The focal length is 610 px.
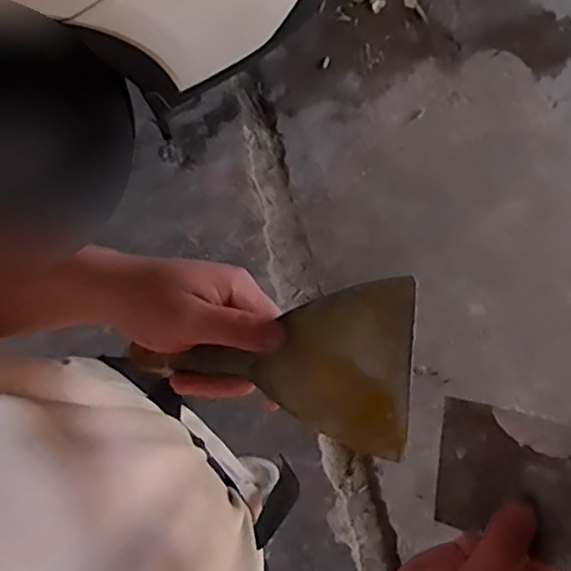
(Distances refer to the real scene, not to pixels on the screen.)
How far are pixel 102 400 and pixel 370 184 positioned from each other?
1.41 m

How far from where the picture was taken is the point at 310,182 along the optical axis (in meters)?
1.78

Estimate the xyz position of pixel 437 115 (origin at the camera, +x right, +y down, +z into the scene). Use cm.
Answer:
(45.2, -50.5, 181.3)

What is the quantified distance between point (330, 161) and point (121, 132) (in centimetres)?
61.5

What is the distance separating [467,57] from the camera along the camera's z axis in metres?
1.86

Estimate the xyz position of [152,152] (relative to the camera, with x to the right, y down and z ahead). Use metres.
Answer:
(-0.384, -0.384, 1.767)

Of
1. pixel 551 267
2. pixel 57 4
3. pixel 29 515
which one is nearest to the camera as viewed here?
pixel 29 515

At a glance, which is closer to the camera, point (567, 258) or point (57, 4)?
point (57, 4)

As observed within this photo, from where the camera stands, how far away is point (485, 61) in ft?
6.09

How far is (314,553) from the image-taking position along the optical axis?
1516 mm

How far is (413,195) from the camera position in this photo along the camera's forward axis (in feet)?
5.75

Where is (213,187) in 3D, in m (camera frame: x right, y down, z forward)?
(-0.210, -0.284, 1.772)

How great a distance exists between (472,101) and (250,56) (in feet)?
2.57

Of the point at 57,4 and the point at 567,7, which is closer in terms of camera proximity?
the point at 57,4

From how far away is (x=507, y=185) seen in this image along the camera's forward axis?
5.813ft

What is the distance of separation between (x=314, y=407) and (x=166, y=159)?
1539 millimetres

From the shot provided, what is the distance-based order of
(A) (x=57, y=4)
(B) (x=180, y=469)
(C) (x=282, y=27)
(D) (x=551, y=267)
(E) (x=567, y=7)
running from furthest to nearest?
(E) (x=567, y=7) > (D) (x=551, y=267) > (C) (x=282, y=27) > (A) (x=57, y=4) > (B) (x=180, y=469)

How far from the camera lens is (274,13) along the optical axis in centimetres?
125.4

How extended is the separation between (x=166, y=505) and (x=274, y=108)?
61.99 inches

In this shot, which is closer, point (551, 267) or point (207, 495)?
point (207, 495)

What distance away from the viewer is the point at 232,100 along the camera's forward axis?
1.83m

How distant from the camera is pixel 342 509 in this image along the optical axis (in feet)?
5.09

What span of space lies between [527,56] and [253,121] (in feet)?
2.83
